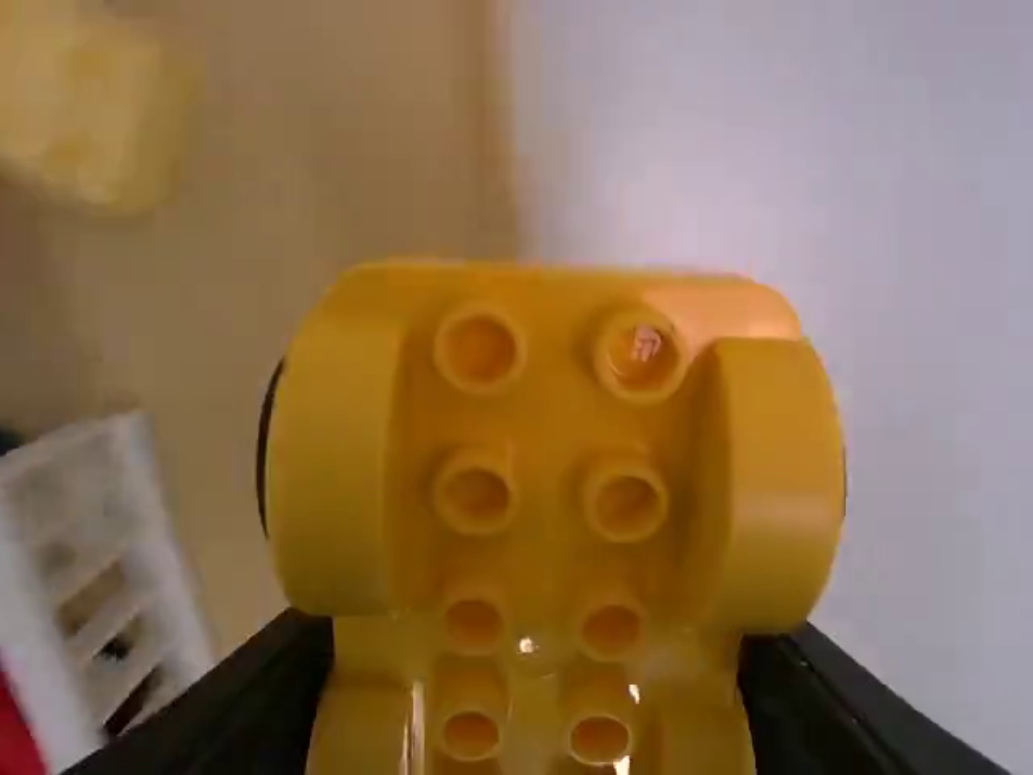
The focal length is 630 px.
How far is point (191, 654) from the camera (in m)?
0.169
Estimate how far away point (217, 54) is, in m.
0.130
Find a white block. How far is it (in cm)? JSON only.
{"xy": [123, 532], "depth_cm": 15.2}
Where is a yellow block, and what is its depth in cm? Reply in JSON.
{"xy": [551, 404], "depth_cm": 6.4}
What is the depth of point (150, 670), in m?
0.158
